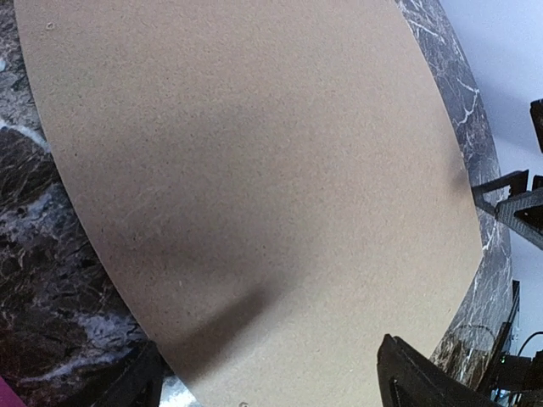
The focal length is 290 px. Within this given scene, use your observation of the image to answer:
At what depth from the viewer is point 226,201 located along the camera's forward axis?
4.52 inches

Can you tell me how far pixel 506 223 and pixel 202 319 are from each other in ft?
0.79

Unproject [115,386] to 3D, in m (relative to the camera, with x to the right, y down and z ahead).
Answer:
(-0.040, 0.049, 0.061)

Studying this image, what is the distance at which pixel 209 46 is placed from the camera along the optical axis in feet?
0.38

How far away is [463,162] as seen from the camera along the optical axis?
0.26m

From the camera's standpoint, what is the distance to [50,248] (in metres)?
0.08

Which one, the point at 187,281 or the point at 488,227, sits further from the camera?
the point at 488,227

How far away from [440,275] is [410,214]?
7.4 cm

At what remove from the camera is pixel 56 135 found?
0.272 feet

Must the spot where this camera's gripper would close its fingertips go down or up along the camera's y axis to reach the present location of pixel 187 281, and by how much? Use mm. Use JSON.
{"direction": "up", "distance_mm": 25}

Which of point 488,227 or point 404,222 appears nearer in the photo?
point 404,222

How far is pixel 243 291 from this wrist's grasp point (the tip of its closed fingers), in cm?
3.1

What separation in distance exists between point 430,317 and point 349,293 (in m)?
0.11

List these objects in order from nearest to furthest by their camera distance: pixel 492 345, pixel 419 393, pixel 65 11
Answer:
pixel 419 393, pixel 65 11, pixel 492 345

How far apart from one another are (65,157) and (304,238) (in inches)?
4.14

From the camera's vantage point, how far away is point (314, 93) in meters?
0.14

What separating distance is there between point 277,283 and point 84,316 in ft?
0.26

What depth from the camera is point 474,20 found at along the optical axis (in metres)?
0.34

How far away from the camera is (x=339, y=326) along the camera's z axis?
14.1cm

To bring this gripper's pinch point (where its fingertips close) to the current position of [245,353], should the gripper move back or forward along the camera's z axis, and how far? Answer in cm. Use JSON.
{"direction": "forward", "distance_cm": 2.0}

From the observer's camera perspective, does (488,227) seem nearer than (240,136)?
No

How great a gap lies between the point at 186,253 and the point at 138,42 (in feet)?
0.29

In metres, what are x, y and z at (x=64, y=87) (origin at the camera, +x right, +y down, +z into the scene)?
(-0.074, -0.043, 0.084)

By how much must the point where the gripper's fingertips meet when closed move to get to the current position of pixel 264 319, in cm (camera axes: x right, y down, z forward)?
(-0.2, -0.5, 2.6)

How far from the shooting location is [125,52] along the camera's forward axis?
0.10m

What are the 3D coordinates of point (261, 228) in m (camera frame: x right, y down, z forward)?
(-0.001, 0.010, 0.122)

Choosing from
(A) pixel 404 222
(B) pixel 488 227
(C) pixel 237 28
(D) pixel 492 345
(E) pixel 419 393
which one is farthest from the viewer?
(D) pixel 492 345
